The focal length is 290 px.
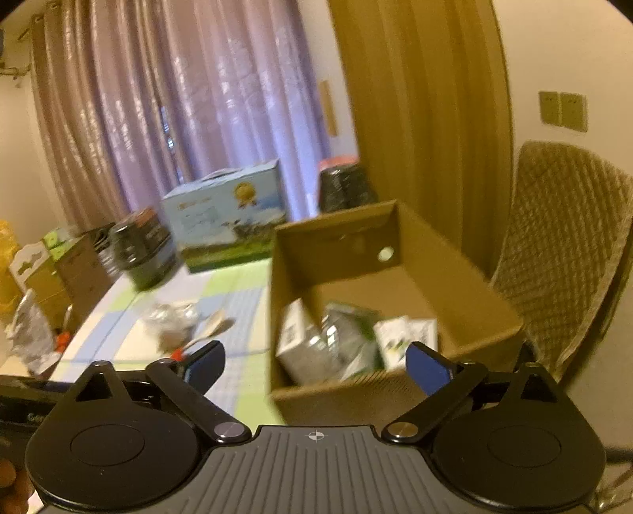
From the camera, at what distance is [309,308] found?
48.7 centimetres

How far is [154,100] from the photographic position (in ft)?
3.877

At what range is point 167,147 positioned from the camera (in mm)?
1322

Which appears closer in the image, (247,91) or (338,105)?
(338,105)

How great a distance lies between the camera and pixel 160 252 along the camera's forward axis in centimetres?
66.6

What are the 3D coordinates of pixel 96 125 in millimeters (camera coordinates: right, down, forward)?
(-1251, -849, 1183)

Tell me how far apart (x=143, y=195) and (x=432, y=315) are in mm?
1636

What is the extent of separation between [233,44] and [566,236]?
1.584m

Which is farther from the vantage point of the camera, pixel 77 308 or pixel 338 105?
pixel 77 308

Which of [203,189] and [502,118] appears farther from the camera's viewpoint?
[502,118]

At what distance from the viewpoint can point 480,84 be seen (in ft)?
1.993

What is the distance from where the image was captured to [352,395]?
19.9cm

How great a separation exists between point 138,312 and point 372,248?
0.520 meters

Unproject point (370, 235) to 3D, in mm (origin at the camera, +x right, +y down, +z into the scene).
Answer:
(93, -67, 493)

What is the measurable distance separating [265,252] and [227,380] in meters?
0.335

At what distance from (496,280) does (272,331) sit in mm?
831

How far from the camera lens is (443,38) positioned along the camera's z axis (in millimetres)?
544

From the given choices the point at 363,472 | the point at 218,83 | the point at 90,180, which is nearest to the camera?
the point at 363,472

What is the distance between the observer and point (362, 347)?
12.97 inches

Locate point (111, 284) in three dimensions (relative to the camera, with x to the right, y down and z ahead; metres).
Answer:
(-1.114, 0.052, 1.339)

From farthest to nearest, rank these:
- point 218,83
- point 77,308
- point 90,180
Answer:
point 90,180, point 218,83, point 77,308

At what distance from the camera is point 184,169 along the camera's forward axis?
54.75 inches

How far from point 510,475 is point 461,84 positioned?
877 millimetres
